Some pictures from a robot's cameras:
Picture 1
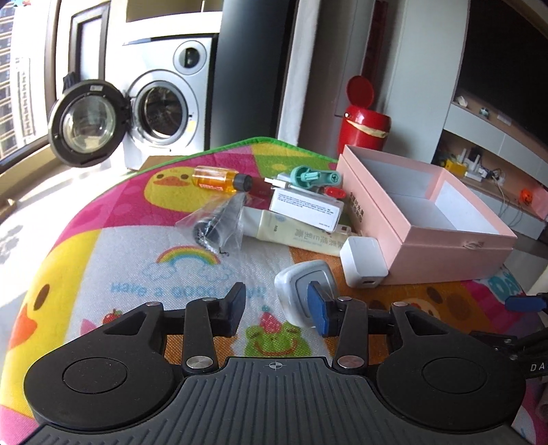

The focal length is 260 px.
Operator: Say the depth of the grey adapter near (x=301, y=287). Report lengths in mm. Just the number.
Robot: 146
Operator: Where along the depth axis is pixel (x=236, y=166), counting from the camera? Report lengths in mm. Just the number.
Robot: 383
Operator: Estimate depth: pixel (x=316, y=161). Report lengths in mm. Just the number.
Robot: 434
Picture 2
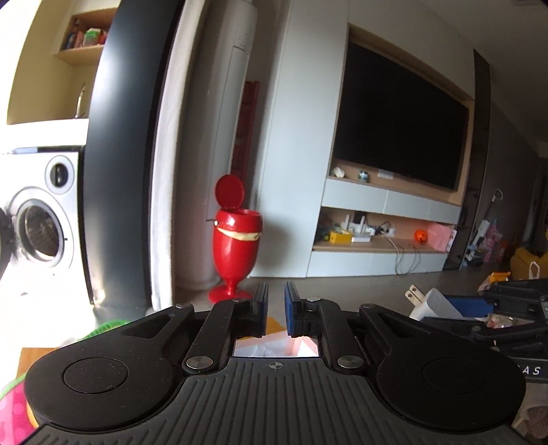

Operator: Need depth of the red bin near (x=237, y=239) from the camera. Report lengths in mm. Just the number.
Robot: 1194
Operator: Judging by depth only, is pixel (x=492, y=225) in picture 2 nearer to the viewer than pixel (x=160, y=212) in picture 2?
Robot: nope
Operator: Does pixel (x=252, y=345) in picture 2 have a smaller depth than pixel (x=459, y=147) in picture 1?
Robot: yep
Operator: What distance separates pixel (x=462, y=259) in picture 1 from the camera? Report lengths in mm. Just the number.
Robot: 211
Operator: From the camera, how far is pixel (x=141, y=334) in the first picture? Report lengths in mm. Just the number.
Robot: 66
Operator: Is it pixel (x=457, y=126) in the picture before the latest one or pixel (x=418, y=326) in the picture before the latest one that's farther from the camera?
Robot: pixel (x=457, y=126) in the picture before the latest one
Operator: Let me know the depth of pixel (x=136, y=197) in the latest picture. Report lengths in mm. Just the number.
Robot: 1004
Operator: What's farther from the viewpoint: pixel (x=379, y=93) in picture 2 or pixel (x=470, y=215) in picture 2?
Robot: pixel (x=470, y=215) in picture 2
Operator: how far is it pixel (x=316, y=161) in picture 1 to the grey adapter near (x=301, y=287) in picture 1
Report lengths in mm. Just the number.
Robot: 328
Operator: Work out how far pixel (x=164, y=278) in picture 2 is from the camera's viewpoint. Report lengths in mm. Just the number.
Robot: 1142
